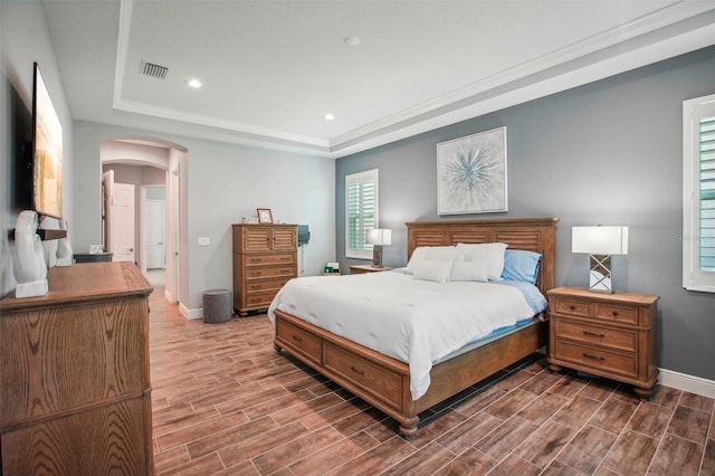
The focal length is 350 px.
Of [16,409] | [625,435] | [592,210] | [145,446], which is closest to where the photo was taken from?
[16,409]

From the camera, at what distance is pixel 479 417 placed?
2.48 meters

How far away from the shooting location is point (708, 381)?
108 inches

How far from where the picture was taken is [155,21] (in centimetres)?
268

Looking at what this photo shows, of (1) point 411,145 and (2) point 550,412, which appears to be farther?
(1) point 411,145

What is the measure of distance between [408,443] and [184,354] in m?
2.68

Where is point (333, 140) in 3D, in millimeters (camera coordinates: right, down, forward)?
(-427, -1738, 6160)

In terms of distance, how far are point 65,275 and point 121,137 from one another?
3.60 m

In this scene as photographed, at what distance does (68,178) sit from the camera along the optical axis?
12.2 feet

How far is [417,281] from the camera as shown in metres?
3.75

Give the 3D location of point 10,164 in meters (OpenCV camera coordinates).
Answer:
(-1.61, -0.34, 1.60)

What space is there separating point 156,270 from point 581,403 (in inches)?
450

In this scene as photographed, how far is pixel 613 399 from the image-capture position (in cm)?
274

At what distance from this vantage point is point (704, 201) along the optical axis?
2.77 meters

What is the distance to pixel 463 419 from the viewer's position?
96.4 inches

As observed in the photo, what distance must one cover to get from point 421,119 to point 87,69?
3.60 metres

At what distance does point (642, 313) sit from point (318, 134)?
4.84 meters

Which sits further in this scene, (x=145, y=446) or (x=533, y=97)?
(x=533, y=97)

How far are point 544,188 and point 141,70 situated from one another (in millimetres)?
4368

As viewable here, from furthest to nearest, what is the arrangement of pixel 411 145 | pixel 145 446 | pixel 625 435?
pixel 411 145 → pixel 625 435 → pixel 145 446

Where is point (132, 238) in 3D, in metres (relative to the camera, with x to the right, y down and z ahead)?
(-5.42, 0.01, 8.34)

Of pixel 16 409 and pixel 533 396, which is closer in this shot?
pixel 16 409

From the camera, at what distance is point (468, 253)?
155 inches
